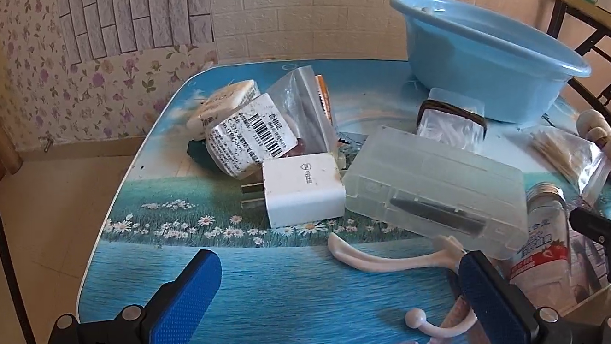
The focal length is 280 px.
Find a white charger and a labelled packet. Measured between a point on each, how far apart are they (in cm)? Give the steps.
White charger: pixel (302, 187), depth ≈ 15.2 cm
Labelled packet: pixel (256, 133), depth ≈ 17.0 cm
Gap across the image ≈ 4.5 cm
Depth gap = 17.0 - 15.2 = 1.8 cm
Straight-line distance = √(gap across the image² + depth gap²) = √(4.5² + 1.8²) = 4.8 cm
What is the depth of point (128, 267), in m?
0.13
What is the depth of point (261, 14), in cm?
68.9
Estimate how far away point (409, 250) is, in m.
0.15
